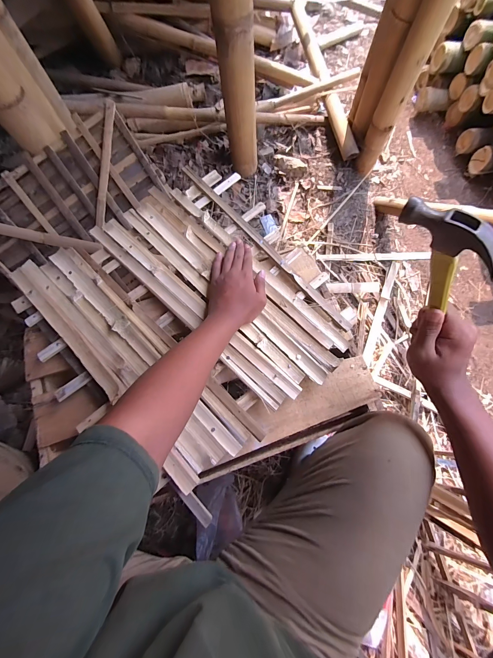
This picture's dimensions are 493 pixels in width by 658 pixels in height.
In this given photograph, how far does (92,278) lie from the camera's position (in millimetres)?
517

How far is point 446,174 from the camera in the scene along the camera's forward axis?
3.600 feet

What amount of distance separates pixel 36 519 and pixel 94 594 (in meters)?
0.063

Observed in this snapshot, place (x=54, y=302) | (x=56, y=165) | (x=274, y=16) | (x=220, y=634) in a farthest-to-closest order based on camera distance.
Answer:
(x=274, y=16) → (x=56, y=165) → (x=54, y=302) → (x=220, y=634)

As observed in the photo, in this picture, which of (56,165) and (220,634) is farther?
(56,165)

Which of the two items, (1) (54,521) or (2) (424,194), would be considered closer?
(1) (54,521)

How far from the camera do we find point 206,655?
20.3 centimetres

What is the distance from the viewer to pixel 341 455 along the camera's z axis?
411 mm

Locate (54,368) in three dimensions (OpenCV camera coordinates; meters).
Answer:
(-0.353, 0.071, 0.513)

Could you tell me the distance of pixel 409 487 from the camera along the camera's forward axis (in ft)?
1.162

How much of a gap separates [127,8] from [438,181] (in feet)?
4.544

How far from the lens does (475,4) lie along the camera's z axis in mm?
933

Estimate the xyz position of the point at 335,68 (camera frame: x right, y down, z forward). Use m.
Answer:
(0.435, -1.264, 1.251)

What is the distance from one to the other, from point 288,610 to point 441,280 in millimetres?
448

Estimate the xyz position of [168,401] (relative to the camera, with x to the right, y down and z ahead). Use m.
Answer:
(-0.086, 0.080, 0.307)

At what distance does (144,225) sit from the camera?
566 millimetres

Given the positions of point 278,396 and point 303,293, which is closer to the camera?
point 278,396

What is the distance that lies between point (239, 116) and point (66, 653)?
3.587 feet

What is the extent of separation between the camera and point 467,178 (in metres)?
1.104

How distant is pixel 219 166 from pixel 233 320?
848 mm

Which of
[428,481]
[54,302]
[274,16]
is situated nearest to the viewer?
[428,481]

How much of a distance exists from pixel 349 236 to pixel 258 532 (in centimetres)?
93.6

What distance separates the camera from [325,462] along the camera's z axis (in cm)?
42.4
